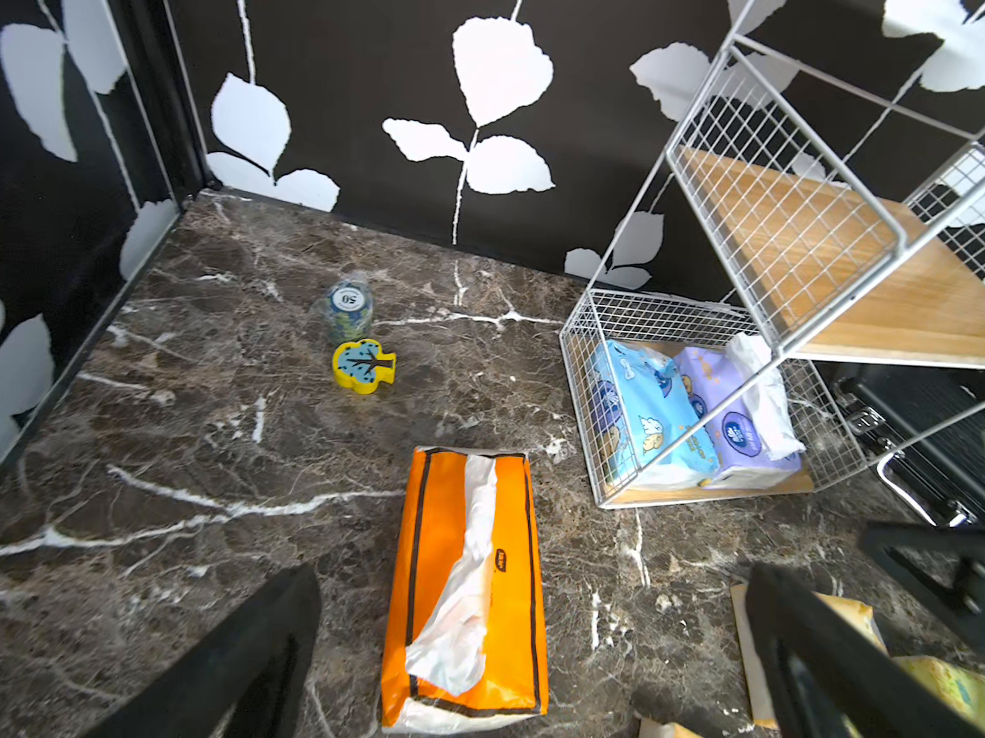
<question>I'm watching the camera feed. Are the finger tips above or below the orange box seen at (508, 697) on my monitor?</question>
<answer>above</answer>
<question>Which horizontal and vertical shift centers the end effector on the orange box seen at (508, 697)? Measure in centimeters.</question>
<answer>left 1.9 centimeters / down 19.0 centimeters</answer>
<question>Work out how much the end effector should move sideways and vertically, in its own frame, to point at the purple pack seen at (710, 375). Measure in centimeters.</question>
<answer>right 18.3 centimeters / down 14.5 centimeters</answer>
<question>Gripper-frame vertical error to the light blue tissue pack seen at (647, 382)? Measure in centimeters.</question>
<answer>down 13.6 centimeters</answer>
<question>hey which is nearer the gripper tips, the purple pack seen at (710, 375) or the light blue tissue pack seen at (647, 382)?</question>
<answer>the light blue tissue pack</answer>
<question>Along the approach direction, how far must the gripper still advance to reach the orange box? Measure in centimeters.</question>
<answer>around 7.1 centimeters</answer>
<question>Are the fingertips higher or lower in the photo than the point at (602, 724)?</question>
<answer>higher</answer>
